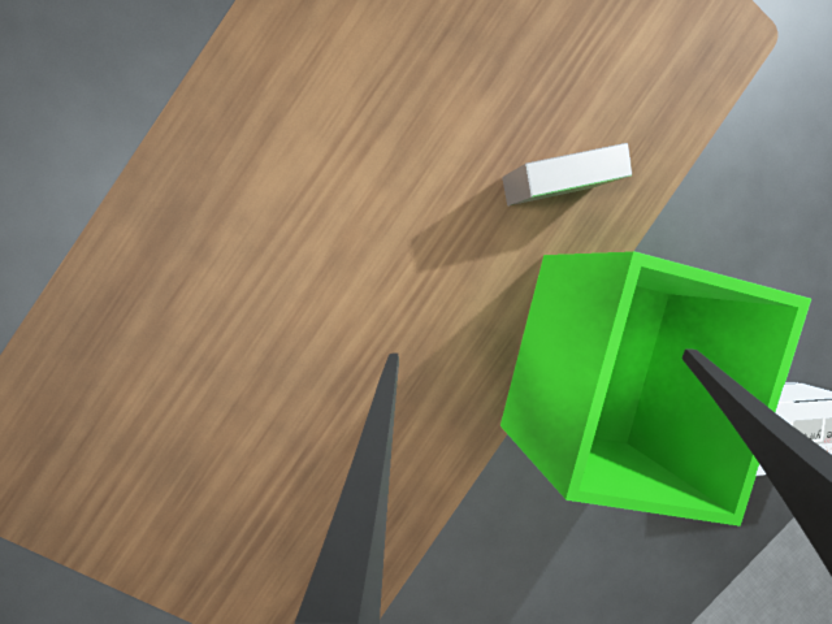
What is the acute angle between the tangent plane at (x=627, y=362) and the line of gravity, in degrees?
~90°
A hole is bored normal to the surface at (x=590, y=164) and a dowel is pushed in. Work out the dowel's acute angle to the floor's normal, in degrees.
~0°
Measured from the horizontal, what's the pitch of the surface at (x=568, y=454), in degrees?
~90°
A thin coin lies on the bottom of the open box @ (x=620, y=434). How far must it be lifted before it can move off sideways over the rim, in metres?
~0.089 m
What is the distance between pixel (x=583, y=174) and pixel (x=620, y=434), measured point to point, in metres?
~0.190 m
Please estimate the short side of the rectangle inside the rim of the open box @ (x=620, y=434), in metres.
~0.092 m
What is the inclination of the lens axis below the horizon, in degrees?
~79°
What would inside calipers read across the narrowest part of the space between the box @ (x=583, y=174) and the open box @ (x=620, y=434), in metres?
~0.038 m
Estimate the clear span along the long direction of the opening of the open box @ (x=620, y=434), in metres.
~0.114 m
